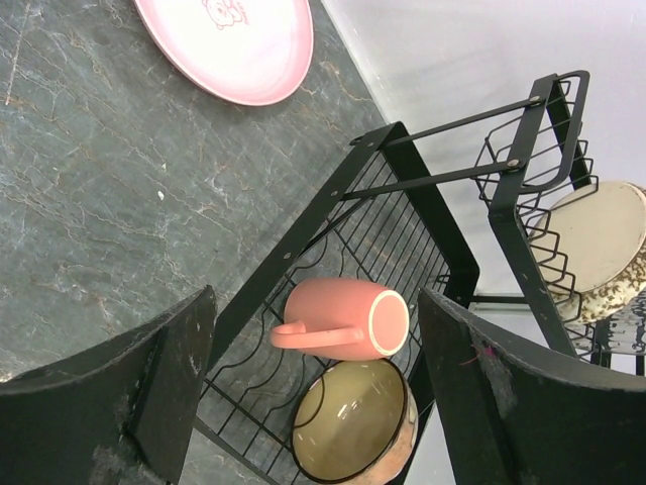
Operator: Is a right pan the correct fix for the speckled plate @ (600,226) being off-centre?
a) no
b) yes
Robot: b
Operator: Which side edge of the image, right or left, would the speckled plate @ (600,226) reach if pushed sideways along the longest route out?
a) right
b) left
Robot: b
